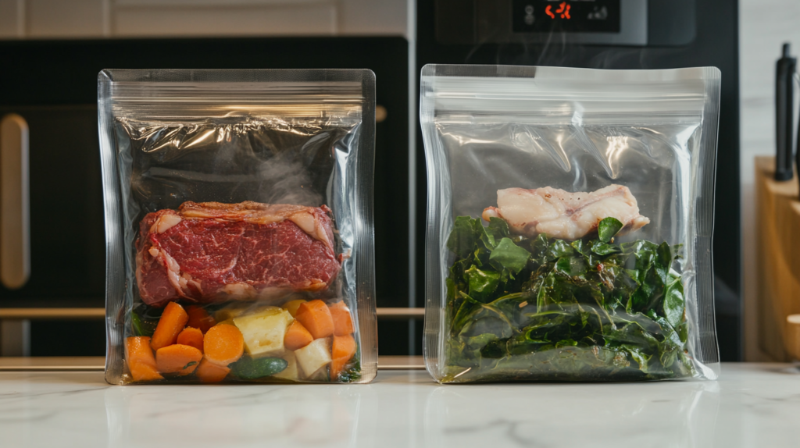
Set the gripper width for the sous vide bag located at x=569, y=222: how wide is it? 9.8 in.
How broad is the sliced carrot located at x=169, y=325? 0.8 in.
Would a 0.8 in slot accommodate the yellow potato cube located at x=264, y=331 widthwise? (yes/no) No.
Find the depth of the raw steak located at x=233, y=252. 22.6 in.
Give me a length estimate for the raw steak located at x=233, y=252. 6.5 in.
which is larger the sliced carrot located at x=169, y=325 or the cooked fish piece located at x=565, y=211 The cooked fish piece.
